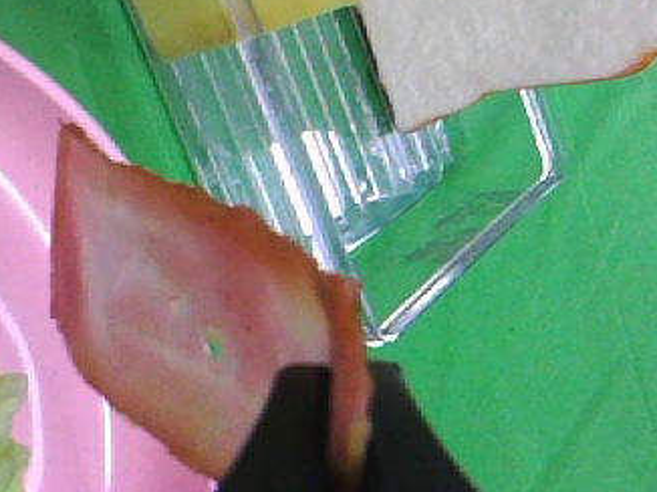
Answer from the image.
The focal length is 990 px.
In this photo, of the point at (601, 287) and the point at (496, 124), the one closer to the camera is the point at (496, 124).
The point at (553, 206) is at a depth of 46cm.
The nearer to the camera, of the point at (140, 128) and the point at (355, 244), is the point at (140, 128).
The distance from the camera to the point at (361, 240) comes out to 35cm.
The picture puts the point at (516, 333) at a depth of 43cm.
